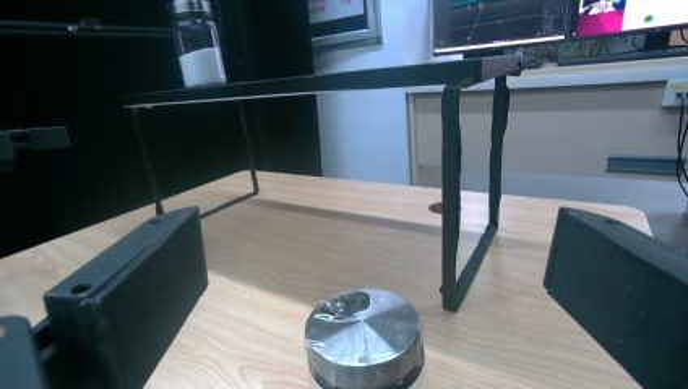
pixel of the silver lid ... (364, 326)
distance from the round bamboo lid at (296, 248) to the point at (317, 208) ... no round bamboo lid visible
